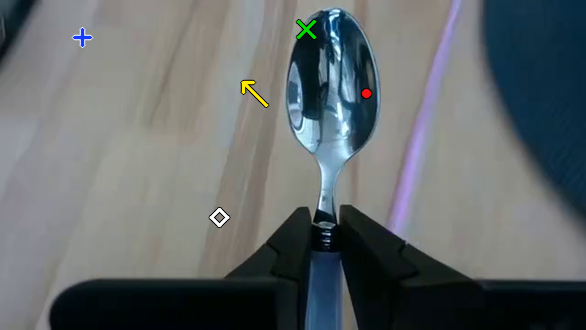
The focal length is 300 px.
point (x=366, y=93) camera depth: 0.106 m
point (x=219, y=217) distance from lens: 0.150 m
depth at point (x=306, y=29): 0.106 m
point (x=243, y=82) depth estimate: 0.179 m
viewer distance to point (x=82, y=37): 0.195 m
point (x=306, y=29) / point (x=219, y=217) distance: 0.096 m
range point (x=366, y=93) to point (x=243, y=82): 0.096 m
